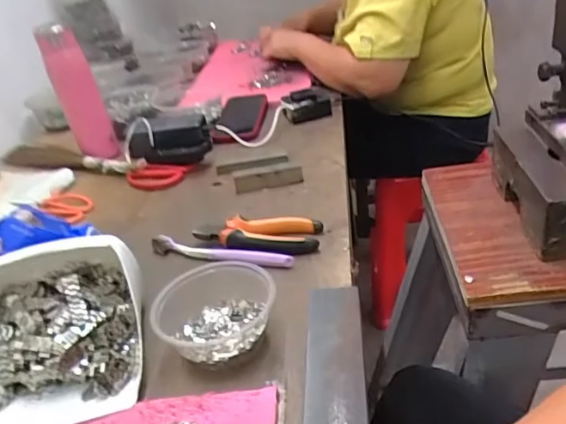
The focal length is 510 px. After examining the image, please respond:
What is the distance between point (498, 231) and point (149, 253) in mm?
433

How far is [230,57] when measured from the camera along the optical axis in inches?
55.39

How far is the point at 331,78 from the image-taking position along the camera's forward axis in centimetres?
103.7

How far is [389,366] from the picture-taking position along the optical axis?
3.197ft

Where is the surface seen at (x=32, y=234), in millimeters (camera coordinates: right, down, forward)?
(-263, 24, 574)

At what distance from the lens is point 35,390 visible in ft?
1.51

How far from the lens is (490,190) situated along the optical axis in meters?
0.69

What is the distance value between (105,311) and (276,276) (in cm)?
17.1

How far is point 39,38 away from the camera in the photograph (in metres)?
0.80

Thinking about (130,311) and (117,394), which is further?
(130,311)

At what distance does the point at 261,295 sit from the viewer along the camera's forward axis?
0.50m

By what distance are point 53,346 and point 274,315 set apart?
0.622 ft

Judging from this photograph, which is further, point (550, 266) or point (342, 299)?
point (550, 266)

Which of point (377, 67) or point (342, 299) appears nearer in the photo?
point (342, 299)

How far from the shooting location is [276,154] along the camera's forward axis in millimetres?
813

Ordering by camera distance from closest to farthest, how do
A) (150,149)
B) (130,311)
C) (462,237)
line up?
(130,311) < (462,237) < (150,149)

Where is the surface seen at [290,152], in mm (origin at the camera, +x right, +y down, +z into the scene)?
(14, -97, 839)

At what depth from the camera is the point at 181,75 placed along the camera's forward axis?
1180 mm

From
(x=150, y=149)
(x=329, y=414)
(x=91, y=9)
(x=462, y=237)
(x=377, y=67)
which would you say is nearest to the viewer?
(x=329, y=414)

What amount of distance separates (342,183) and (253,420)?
0.38m

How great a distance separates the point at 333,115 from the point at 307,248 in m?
0.41

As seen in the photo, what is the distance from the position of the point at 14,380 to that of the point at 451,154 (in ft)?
3.32

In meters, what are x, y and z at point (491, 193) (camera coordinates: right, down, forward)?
(0.289, -0.026, 0.686)
